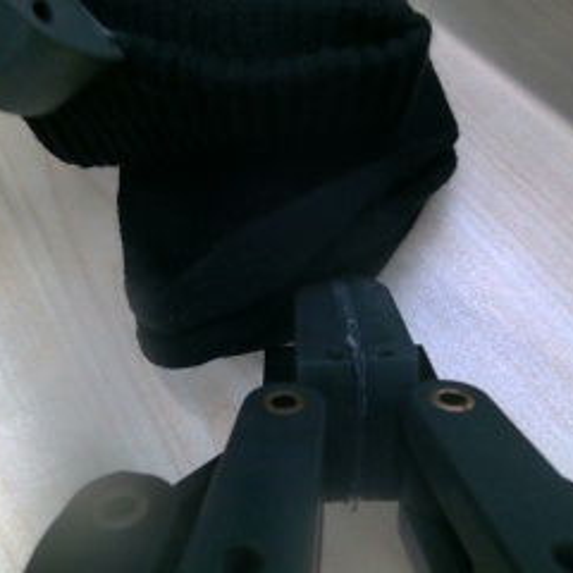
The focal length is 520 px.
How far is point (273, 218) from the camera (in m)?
0.09
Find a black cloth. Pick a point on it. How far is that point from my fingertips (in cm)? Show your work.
Where the fingertips would meet: at (333, 316), depth ≈ 11.2 cm
Black cloth: at (266, 113), depth ≈ 8.6 cm
Forward = object depth − fingertip depth = 8.6 − 11.2 = -2.6 cm
Right of the fingertips ≈ -1.3 cm
Down from the fingertips ≈ -3.5 cm
Total distance = √(forward² + right² + down²) = √((-2.6)² + (-1.3)² + (-3.5)²) = 4.5 cm
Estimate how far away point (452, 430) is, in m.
0.05
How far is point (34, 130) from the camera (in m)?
0.10
